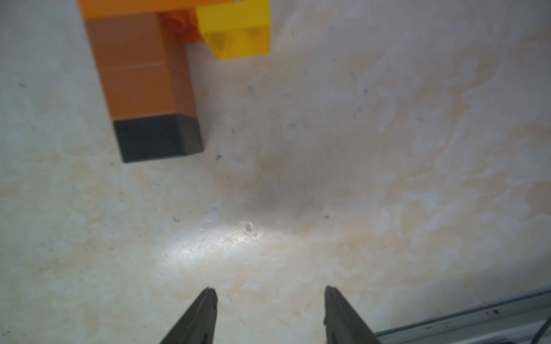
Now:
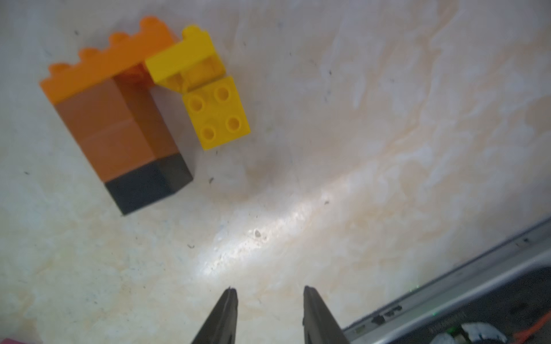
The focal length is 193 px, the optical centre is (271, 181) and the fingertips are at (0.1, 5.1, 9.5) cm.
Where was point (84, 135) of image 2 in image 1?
[107, 63]
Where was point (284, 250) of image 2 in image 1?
[271, 252]
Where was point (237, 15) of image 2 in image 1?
[294, 4]
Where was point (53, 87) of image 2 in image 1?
[91, 2]
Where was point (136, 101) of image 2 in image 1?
[172, 49]
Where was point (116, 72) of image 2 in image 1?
[163, 10]
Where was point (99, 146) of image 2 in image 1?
[120, 81]
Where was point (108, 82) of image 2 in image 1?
[151, 17]
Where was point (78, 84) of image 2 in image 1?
[119, 8]
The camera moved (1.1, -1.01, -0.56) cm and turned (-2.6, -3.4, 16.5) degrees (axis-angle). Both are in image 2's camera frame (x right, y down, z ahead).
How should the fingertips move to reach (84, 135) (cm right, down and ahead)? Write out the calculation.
Match in image 1: (107, 63)
Lens distortion: small, but non-square pixels can throw off triangulation
Depth ~ 9.2 cm
Right of the camera = (x - centre x) * depth / focal length = (84 - 271) * 9.2 / 193 = -8.9 cm
Down from the camera = (y - centre y) * depth / focal length = (135 - 181) * 9.2 / 193 = -2.2 cm
Offset = (right, down, depth) - fingertips = (-8.9, -2.2, 9.2) - (0.1, 5.1, 9.5) = (-9.0, -7.3, -0.3) cm
Would the fingertips close on that exact spot? no
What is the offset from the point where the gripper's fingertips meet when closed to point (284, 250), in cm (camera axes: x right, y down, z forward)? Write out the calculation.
Match in image 1: (271, 252)
Lens distortion: small, but non-square pixels can throw off triangulation
Depth ~ 14.9 cm
Right of the camera ~ 1.0 cm
Down from the camera ~ 4.9 cm
Offset = (right, down, depth) - fingertips = (1.0, 4.9, 14.9) - (0.1, 5.1, 9.5) = (0.9, -0.2, 5.4) cm
Would the fingertips close on that exact spot? no
